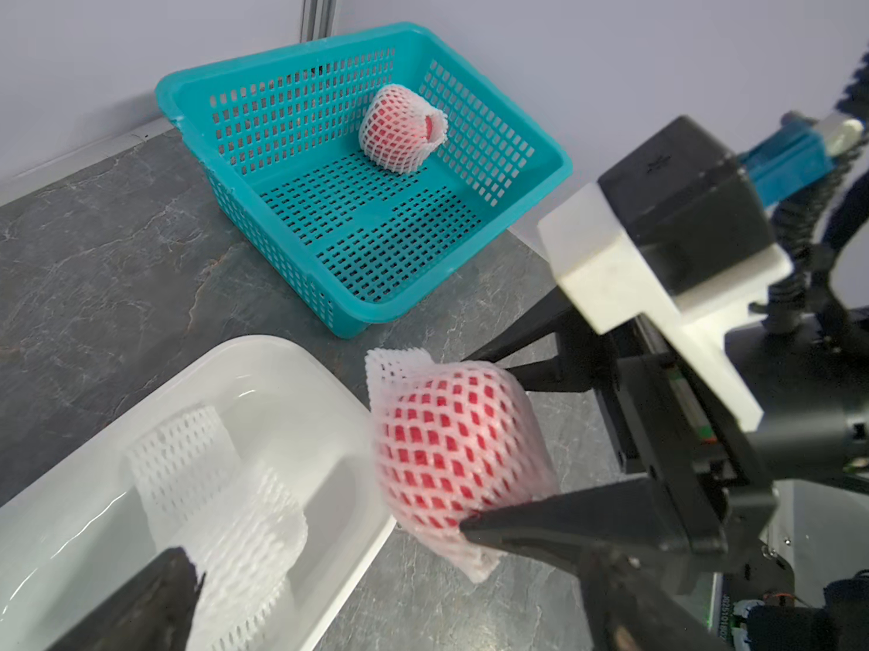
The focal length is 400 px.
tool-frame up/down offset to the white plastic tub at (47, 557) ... Down: 13.0 cm.
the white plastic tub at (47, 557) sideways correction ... Left: 20.3 cm.
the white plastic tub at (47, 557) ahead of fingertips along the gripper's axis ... 9.9 cm.
